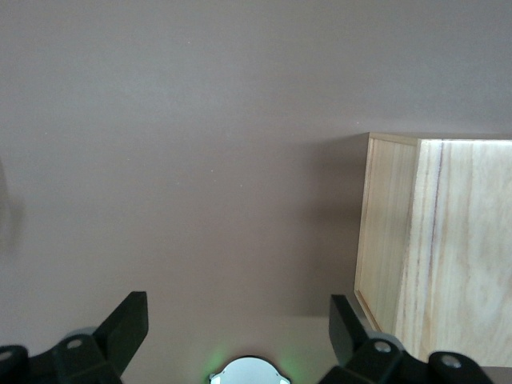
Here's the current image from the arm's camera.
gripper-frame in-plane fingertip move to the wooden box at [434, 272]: Right: 26.0 cm / down: 7.1 cm.
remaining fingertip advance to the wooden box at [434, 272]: 26.8 cm.
